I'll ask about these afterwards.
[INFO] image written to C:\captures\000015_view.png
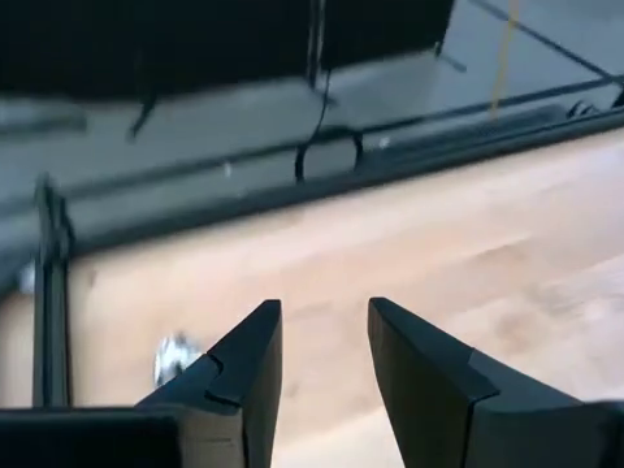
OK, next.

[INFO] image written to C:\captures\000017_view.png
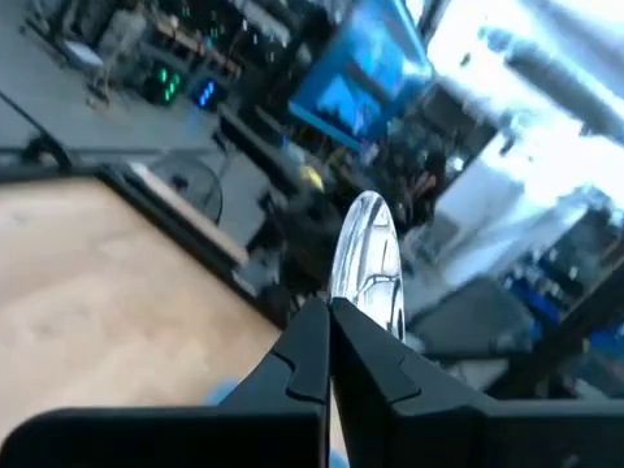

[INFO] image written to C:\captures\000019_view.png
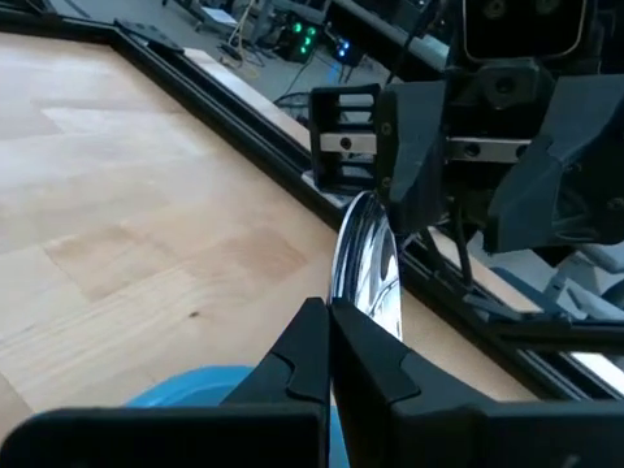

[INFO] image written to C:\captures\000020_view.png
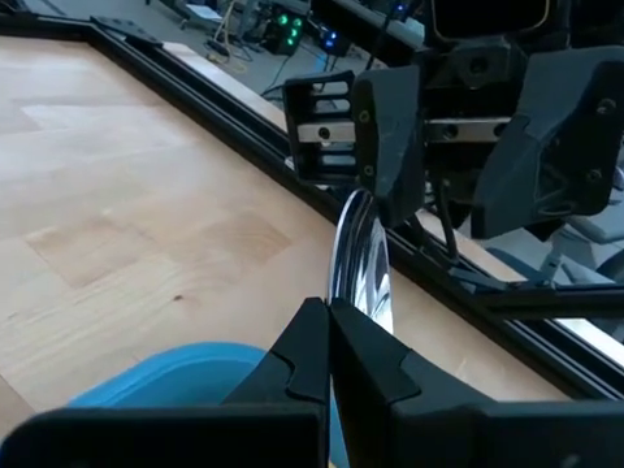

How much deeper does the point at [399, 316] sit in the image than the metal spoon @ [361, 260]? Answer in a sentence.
The point at [399, 316] sits deeper in the scene than the metal spoon @ [361, 260], by 19.0 centimeters.
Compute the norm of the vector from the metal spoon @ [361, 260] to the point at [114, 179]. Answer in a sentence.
The vector from the metal spoon @ [361, 260] to the point at [114, 179] has a length of 22.8 centimeters.
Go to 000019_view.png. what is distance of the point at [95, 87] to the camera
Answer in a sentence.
The point at [95, 87] lies at roughly 37.4 centimeters from the camera.
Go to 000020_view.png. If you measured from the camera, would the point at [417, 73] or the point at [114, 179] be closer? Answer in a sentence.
Of the two, the point at [417, 73] and the point at [114, 179], the one nearest the camera is the point at [417, 73].
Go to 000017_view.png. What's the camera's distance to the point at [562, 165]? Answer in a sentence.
The range from the camera to the point at [562, 165] is 432.0 centimeters.
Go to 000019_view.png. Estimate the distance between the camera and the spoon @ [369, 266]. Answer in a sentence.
Seen from the camera, the spoon @ [369, 266] lies at a depth of 13.7 centimeters.
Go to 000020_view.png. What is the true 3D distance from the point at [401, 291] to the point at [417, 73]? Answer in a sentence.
The segment joining the point at [401, 291] and the point at [417, 73] has a length of 21.5 centimeters.
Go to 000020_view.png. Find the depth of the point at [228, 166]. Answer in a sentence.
The estimated depth of the point at [228, 166] from the camera is 38.7 centimeters.
